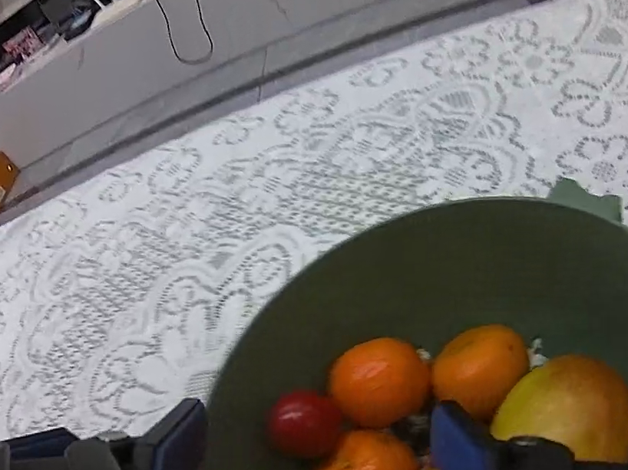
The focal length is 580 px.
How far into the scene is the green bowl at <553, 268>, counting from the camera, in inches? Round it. 9 inches
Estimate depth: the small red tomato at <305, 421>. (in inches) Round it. 9 inches
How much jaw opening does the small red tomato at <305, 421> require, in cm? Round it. 3 centimetres
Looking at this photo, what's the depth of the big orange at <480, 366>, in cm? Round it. 23 centimetres
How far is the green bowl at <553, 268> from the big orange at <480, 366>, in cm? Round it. 5 centimetres
